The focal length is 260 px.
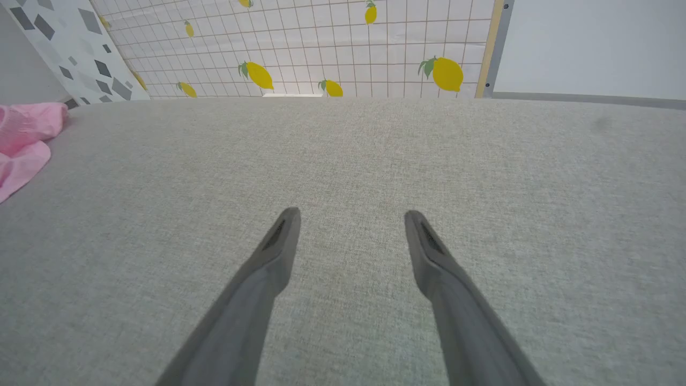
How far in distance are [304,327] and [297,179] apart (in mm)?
108

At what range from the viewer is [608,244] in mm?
135

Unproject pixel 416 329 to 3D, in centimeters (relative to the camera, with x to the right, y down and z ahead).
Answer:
(3.3, 6.2, 11.8)

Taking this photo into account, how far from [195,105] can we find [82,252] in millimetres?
234

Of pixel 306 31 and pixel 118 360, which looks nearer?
pixel 118 360

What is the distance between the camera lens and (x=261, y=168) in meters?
0.217

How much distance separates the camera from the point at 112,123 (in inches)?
13.36

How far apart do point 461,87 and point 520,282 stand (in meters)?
0.712

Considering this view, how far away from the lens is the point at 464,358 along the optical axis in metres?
0.062

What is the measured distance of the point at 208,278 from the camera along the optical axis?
148mm

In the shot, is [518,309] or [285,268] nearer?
[285,268]

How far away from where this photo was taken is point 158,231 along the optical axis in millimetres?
178

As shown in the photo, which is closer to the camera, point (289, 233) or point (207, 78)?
point (289, 233)

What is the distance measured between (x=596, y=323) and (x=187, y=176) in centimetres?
27.4

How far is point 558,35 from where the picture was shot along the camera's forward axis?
0.718m

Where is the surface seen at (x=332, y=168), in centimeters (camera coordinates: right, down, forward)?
(-0.9, -1.8, 20.7)

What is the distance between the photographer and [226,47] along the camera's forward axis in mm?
831
